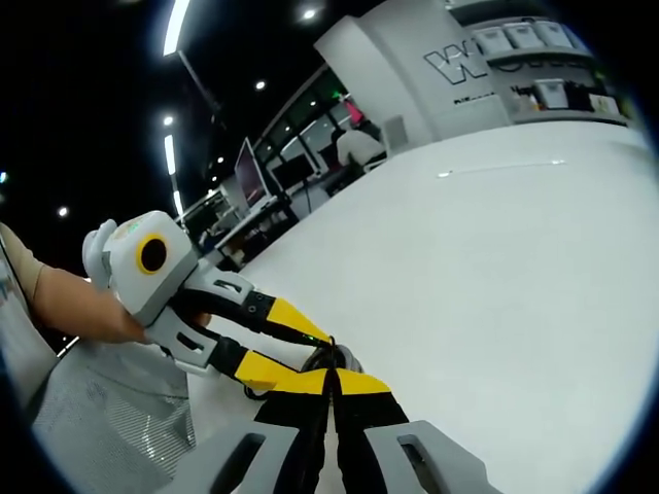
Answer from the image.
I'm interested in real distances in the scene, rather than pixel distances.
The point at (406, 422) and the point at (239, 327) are 291 millimeters apart.
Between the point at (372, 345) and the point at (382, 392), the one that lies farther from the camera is the point at (372, 345).
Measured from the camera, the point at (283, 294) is 308 millimeters away.
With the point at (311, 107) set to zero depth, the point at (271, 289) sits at -2786 millimeters.
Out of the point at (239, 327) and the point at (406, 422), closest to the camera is the point at (406, 422).
